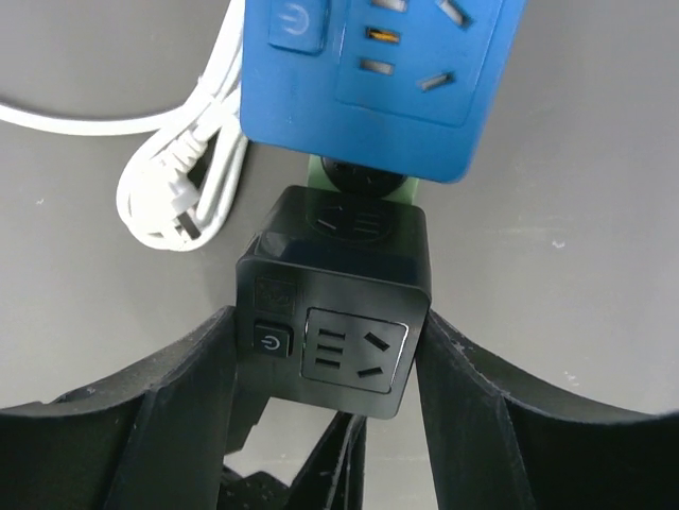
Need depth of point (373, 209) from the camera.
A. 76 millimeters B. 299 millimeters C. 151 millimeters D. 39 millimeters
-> C. 151 millimeters
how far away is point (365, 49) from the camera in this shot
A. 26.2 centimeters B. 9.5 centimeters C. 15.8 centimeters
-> B. 9.5 centimeters
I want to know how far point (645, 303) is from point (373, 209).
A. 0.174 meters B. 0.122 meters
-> A. 0.174 meters
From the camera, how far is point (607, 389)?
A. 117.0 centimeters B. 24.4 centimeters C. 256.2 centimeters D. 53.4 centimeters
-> B. 24.4 centimeters
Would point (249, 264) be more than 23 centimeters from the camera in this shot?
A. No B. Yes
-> A. No
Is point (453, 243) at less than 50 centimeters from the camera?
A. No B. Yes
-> B. Yes
